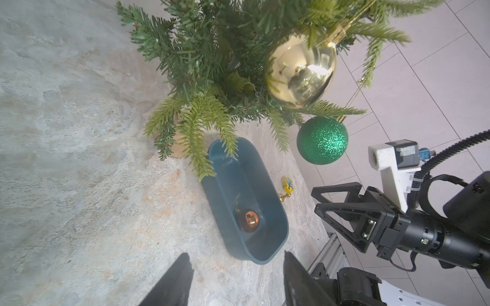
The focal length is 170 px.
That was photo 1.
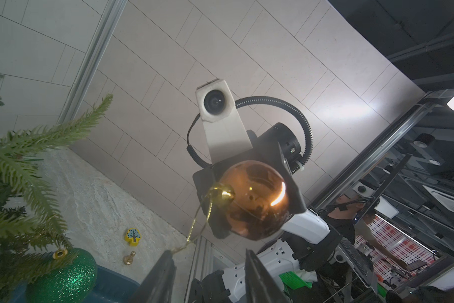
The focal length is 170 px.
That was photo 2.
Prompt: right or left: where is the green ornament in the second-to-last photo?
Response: Right

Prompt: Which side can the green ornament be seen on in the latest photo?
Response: Left

